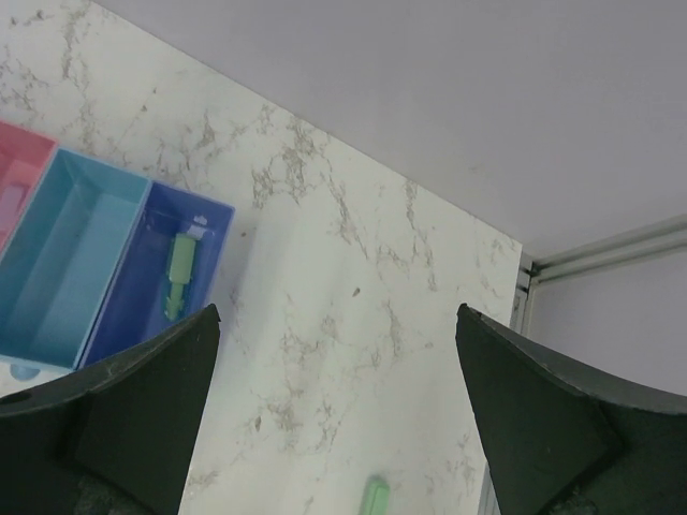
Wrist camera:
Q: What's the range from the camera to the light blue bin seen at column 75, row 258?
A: 37.9 centimetres.
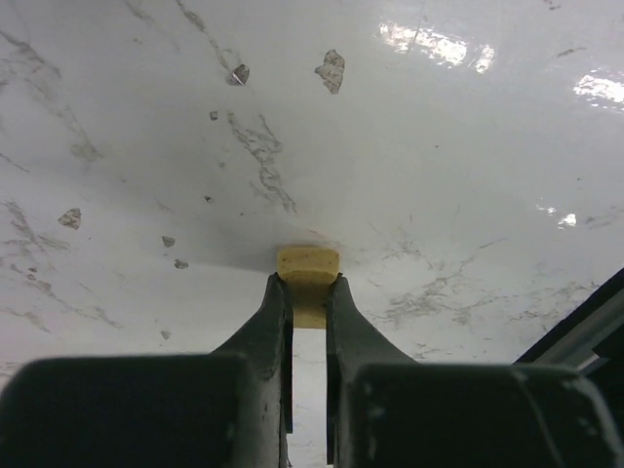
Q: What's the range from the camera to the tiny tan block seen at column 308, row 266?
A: 13.7 centimetres.
